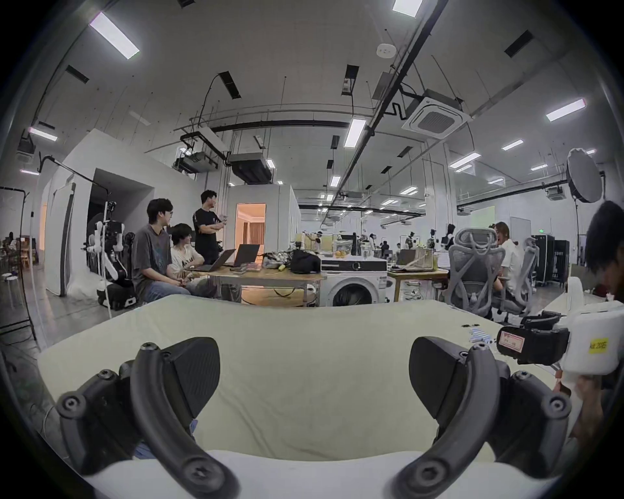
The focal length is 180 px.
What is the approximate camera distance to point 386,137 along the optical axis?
5800mm

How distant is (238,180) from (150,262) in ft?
19.732

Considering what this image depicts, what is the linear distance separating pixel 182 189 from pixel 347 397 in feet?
20.436

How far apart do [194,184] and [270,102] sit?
357.0 centimetres

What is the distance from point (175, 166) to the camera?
433.0cm

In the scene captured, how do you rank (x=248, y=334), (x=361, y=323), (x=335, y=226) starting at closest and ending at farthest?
(x=248, y=334) → (x=361, y=323) → (x=335, y=226)

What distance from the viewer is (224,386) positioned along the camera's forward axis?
0.371 m

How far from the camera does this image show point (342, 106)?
4349mm

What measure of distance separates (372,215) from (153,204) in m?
8.374

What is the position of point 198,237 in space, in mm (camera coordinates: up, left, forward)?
(170, 1583, 2251)

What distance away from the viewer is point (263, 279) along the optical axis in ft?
4.186

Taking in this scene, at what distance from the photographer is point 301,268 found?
55.92 inches

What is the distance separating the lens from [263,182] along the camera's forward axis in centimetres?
614.8

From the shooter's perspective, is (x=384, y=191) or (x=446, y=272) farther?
(x=384, y=191)

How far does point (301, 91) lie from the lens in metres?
3.895

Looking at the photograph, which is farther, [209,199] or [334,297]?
[209,199]

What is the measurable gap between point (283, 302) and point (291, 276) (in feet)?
1.399

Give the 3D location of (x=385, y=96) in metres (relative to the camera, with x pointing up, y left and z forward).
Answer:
(2.748, -1.316, 2.394)

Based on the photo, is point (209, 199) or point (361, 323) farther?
point (209, 199)

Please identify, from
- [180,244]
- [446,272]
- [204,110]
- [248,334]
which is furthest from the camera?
[204,110]

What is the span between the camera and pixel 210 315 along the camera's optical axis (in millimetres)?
840

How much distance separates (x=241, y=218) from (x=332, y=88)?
17.260 feet

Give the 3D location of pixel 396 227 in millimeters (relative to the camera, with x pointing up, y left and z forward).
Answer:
(1055, -3954, 8128)
